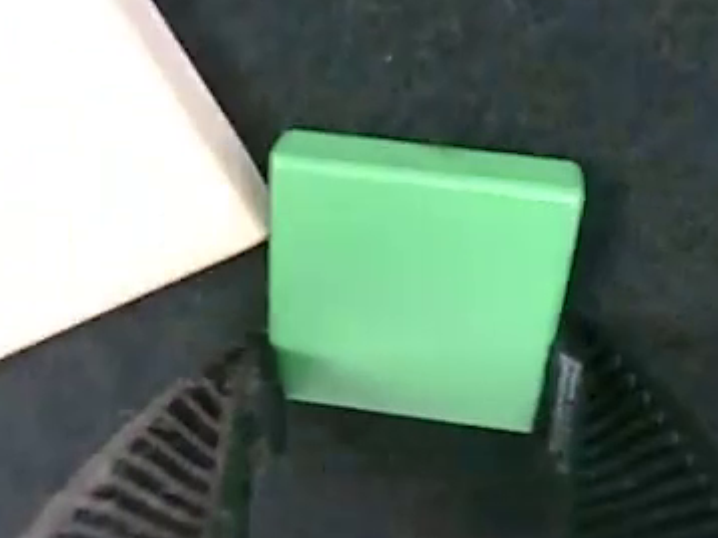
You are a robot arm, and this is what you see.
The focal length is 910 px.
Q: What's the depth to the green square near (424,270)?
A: 10.9 cm
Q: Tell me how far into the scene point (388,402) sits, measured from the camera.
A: 12.2 cm
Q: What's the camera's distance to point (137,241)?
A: 11.7 cm
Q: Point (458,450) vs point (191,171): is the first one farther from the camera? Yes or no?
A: yes
